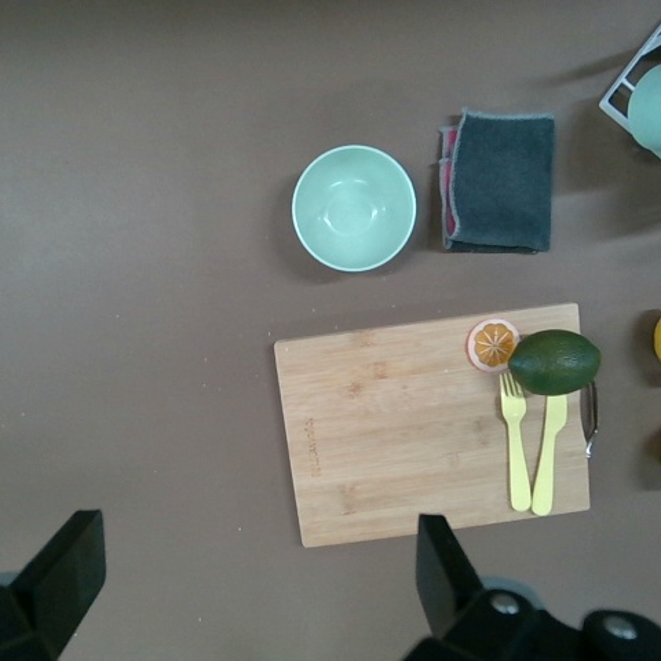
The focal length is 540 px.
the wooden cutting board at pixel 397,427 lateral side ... right
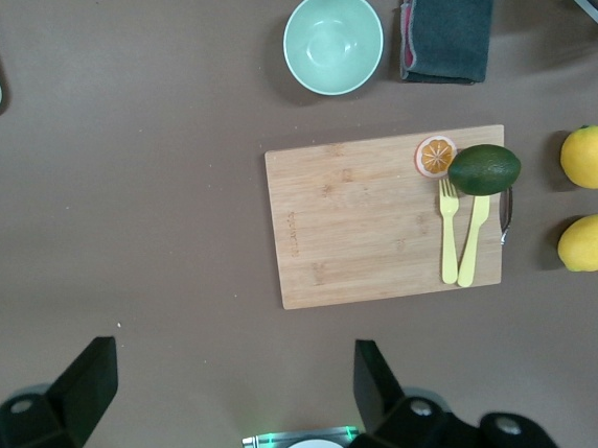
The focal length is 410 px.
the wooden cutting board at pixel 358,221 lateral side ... right
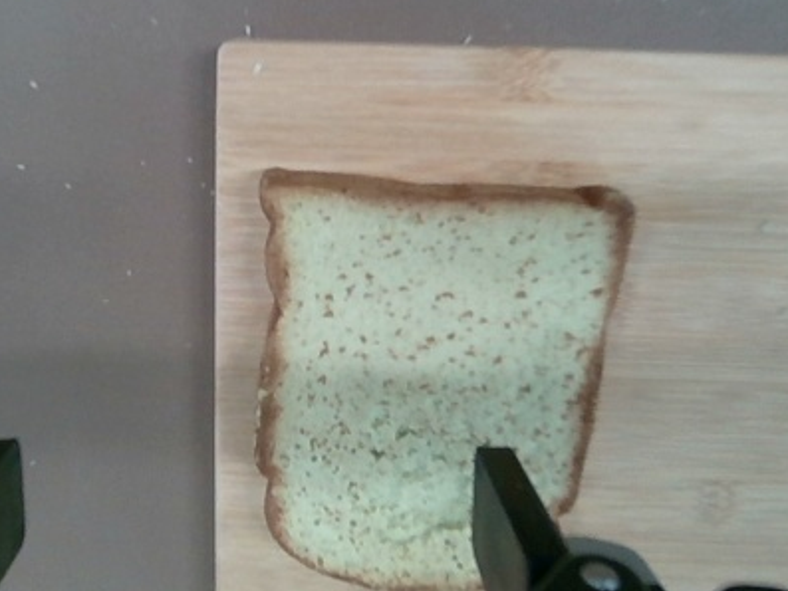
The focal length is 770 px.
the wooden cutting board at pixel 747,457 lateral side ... right
